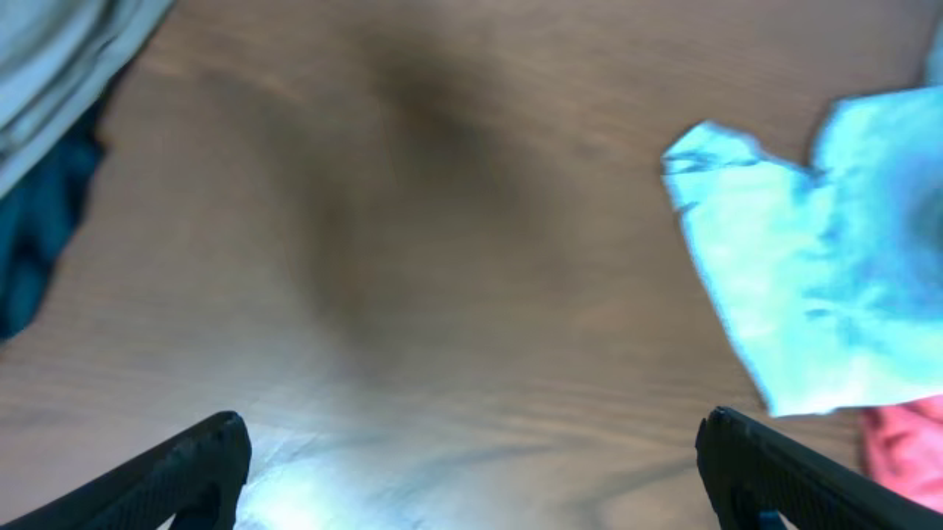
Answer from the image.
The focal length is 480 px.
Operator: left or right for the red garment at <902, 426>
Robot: right
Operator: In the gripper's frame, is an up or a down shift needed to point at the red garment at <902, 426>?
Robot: down
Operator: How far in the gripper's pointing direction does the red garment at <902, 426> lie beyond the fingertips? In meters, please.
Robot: approx. 0.173m
